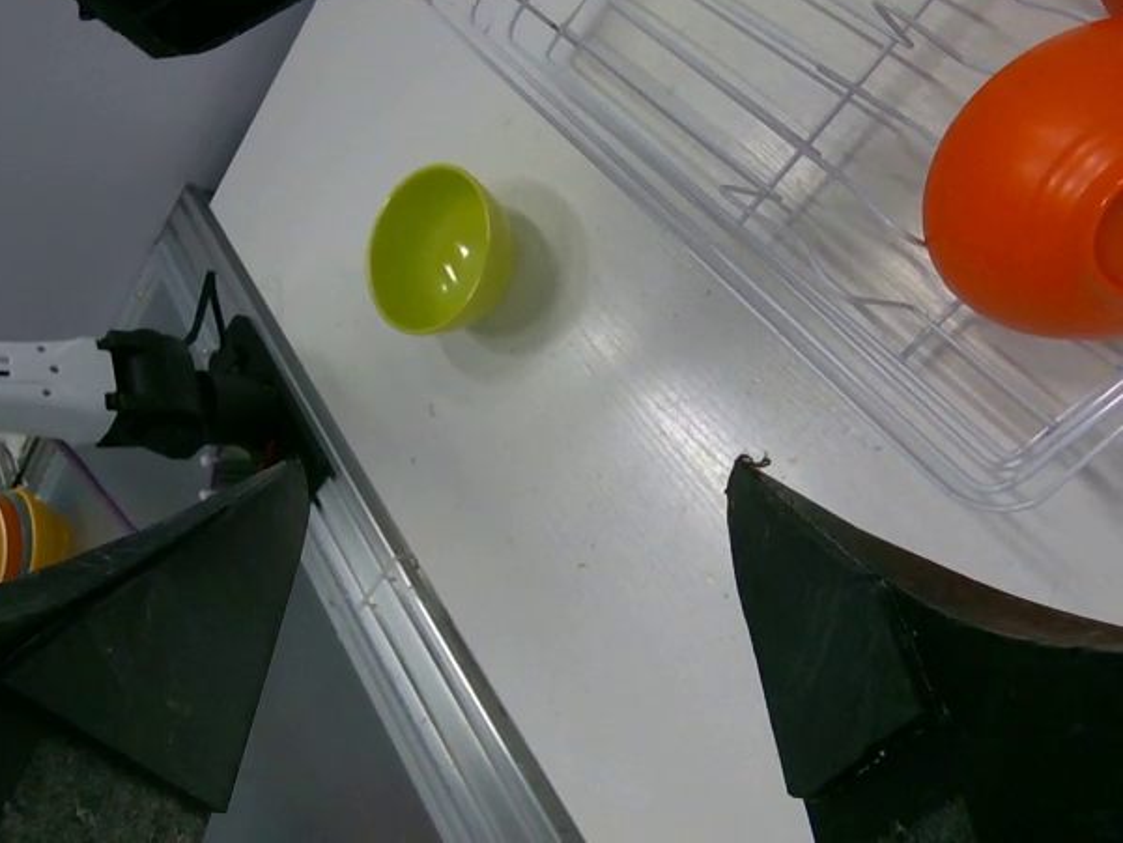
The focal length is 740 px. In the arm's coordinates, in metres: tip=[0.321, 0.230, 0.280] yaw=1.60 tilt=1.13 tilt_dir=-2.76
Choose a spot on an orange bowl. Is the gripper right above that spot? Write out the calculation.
Orange bowl: pixel (1024, 174)
Spot straight below the gripper: (857, 489)
Gap right in the image ≈ 0.085 m
Gap up in the image ≈ 0.099 m
Image right, in the arm's axes = (cos(yaw), sin(yaw)) = (cos(1.60), sin(1.60)) = (-0.029, 1.000)
Image up, in the arm's axes = (-sin(yaw), cos(yaw)) = (-1.000, -0.029)
Move = gap right · image right + gap up · image up = 0.085 · (-0.029, 1.000) + 0.099 · (-1.000, -0.029) = (-0.101, 0.082) m
Target = tip + move = (0.321, 0.230) + (-0.101, 0.082) = (0.220, 0.312) m
Distance to move = √((-0.101)² + 0.082²) = 0.130 m
Lined up (within 0.02 m)? 0.130 ≥ 0.02, so no
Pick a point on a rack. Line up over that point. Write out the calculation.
Rack: pixel (768, 94)
Spot straight below the gripper: (857, 489)
Gap right in the image ≈ -0.032 m
Gap up in the image ≈ 0.217 m
Image right, in the arm's axes = (cos(yaw), sin(yaw)) = (cos(1.60), sin(1.60)) = (-0.029, 1.000)
Image up, in the arm's axes = (-sin(yaw), cos(yaw)) = (-1.000, -0.029)
Move = gap right · image right + gap up · image up = -0.032 · (-0.029, 1.000) + 0.217 · (-1.000, -0.029) = (-0.216, -0.038) m
Target = tip + move = (0.321, 0.230) + (-0.216, -0.038) = (0.105, 0.192) m
Distance to move = √((-0.216)² + (-0.038)²) = 0.219 m
Already lined up (within 0.02 m)? 0.219 ≥ 0.02, so no
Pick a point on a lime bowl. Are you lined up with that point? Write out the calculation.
Lime bowl: pixel (440, 249)
Spot straight below the gripper: (857, 489)
Gap right in the image ≈ -0.263 m
Gap up in the image ≈ 0.169 m
Image right, in the arm's axes = (cos(yaw), sin(yaw)) = (cos(1.60), sin(1.60)) = (-0.029, 1.000)
Image up, in the arm's axes = (-sin(yaw), cos(yaw)) = (-1.000, -0.029)
Move = gap right · image right + gap up · image up = -0.263 · (-0.029, 1.000) + 0.169 · (-1.000, -0.029) = (-0.161, -0.268) m
Target = tip + move = (0.321, 0.230) + (-0.161, -0.268) = (0.160, -0.038) m
Distance to move = √((-0.161)² + (-0.268)²) = 0.313 m
Lined up (within 0.02 m)? 0.313 ≥ 0.02, so no
